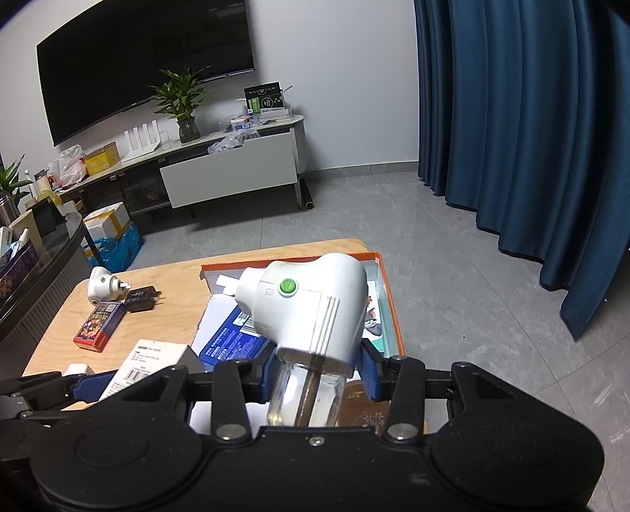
- Determine whether the black charger near (143,299) is positioned farther from the camera than the open orange-rimmed box near (390,311).
- yep
- From this vantage point, how far off is the blue case near (232,339)? Measure in inches.
- From where the picture was taken, the blue case near (232,339) is about 11.0 in away.
- the depth at the counter near (158,327)? Measure in inches.
- The counter near (158,327) sits 14.0 in from the camera.
- Give me the range from the camera to pixel (105,364). Measure in inches.
- The range from the camera to pixel (105,364) is 12.0 in.
- What's the distance between the counter near (158,327) and the white adapter box near (154,360)? Measure in inches.
- The 3D distance between the counter near (158,327) and the white adapter box near (154,360) comes to 8.7 in.
- Can you tell if the red card pack near (99,325) is closer to the camera than the white plug-in vaporizer near (311,311)?
- nope
